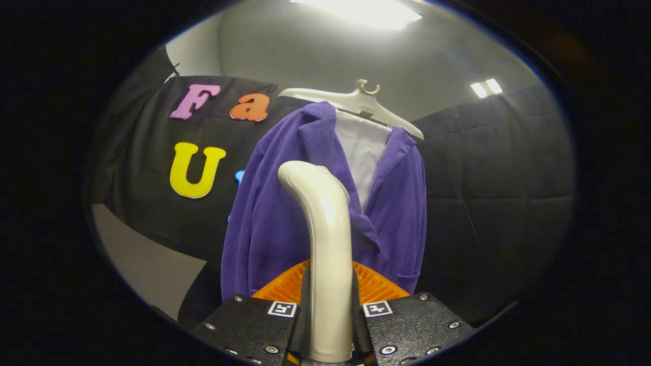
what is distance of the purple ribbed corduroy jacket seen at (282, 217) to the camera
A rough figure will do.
around 22 cm

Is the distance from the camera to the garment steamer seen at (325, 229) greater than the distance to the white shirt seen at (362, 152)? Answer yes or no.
no

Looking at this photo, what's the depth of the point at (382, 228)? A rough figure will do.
around 27 cm

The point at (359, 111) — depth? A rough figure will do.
around 33 cm

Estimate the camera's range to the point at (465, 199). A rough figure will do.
around 52 cm

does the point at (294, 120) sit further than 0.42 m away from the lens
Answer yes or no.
no

